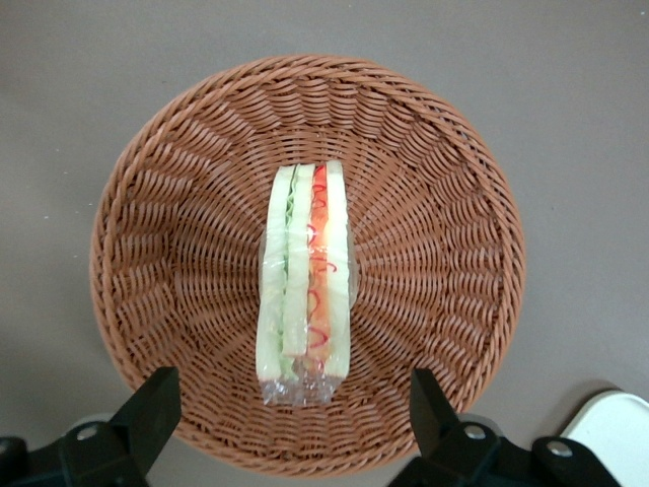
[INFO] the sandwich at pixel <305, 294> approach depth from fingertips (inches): 1.9
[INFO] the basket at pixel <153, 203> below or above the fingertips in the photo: above
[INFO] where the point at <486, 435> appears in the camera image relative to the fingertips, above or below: below
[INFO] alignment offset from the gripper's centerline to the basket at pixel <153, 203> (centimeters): 10.9 to the left; 6.5 up
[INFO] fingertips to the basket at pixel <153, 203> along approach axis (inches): 4.9
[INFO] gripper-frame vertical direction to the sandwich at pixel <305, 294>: up
